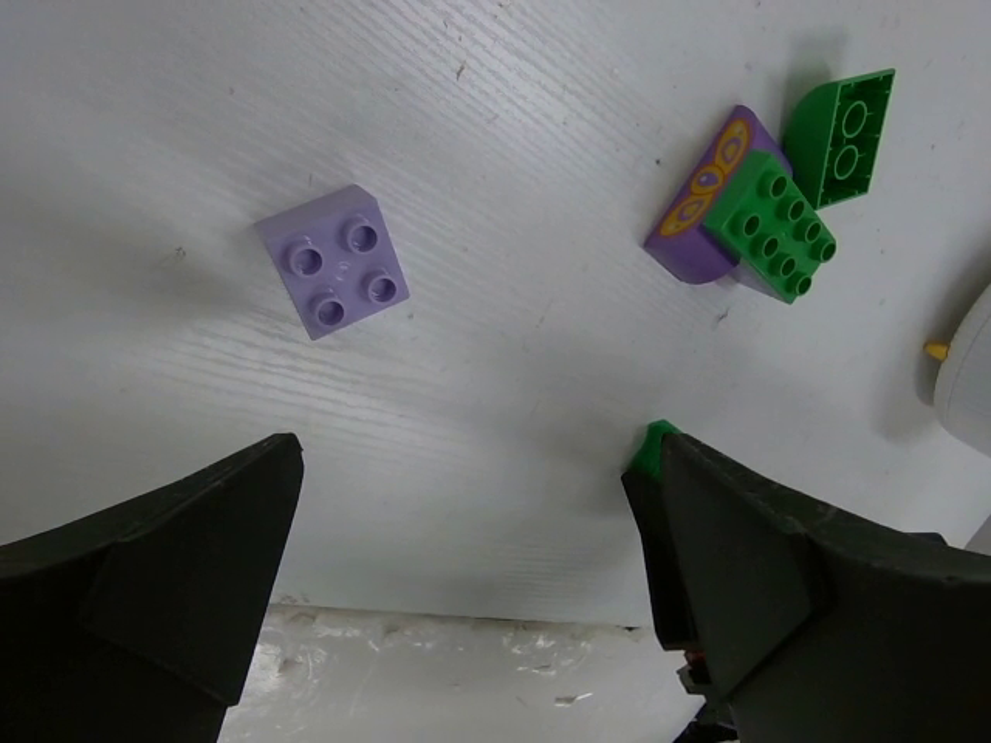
Does a band rising from the image's bottom edge touch the dark green lego near (644, 463) before it touches the lilac brick near (332, 251)?
A) no
B) yes
B
Making a collage where they overlap and the real depth order is kept, which of the lilac brick near (332, 251) or the dark green lego near (644, 463) goes behind?
A) the dark green lego
B) the lilac brick
A
If the green brick near (762, 217) had to be moved to sit on the centre marker, should it go right or left?
A) left
B) right
A
After mirroring the image top-to-bottom, which would appear higher, the dark green lego near (644, 463) or the green brick near (762, 217)?
A) the green brick
B) the dark green lego
B
Measuring horizontal pixel position from the image's left edge, is the green brick near (762, 217) nearer to that edge than the lilac brick near (332, 251)?
A) no
B) yes
A
After rotating the image a quarter turn to the left, would the dark green lego near (644, 463) sit above or below the lilac brick near (332, 251)?
A) above
B) below
A
